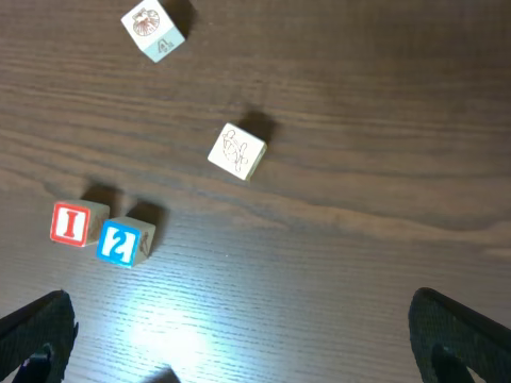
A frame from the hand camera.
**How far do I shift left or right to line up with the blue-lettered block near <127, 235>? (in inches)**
3.2 to the left

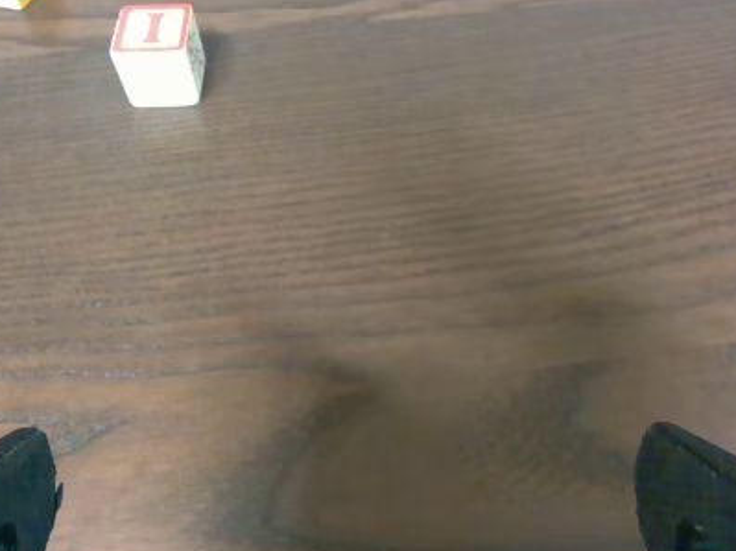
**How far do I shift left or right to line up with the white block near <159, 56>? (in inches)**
2.8 to the left

